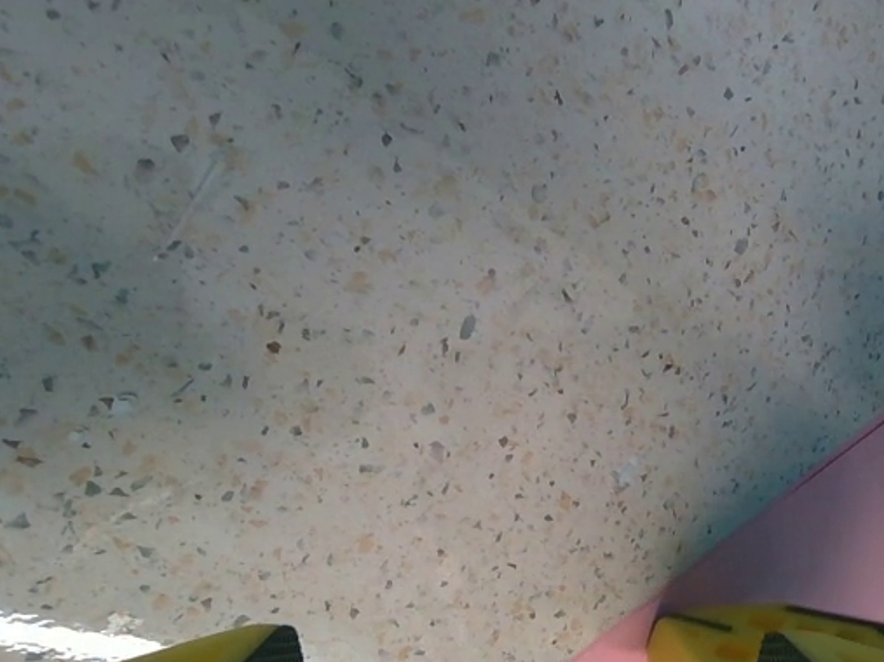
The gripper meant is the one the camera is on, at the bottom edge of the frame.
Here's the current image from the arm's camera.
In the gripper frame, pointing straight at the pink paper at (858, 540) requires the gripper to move down.
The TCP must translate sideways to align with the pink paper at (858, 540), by 4.9 inches right.
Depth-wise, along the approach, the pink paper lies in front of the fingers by 5.5 inches.
